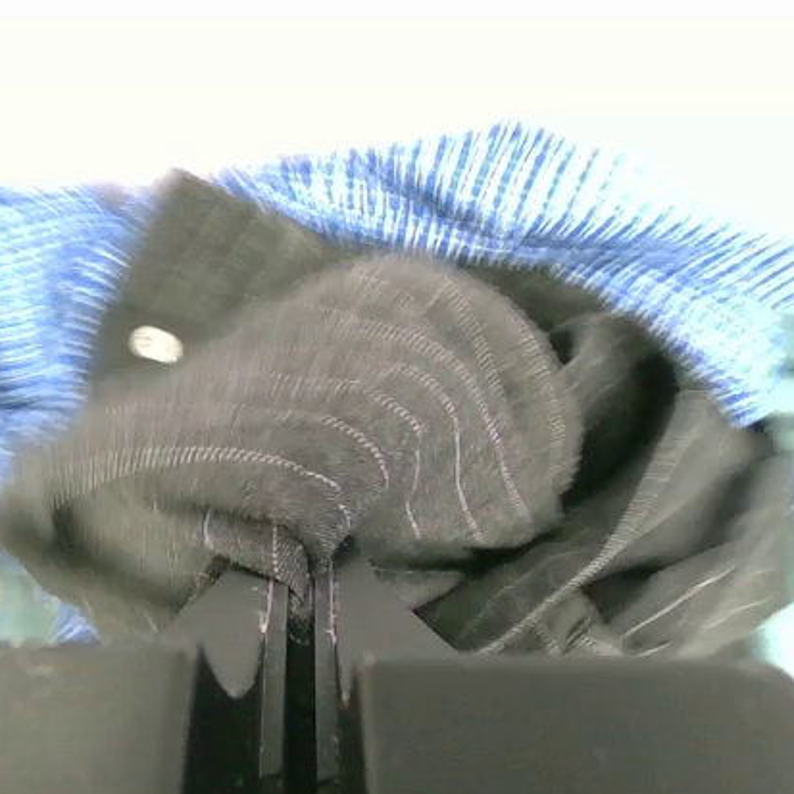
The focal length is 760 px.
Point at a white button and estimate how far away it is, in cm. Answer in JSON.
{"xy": [150, 343], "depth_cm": 19.5}
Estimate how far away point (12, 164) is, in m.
0.270
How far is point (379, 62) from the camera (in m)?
0.220
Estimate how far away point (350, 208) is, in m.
0.235
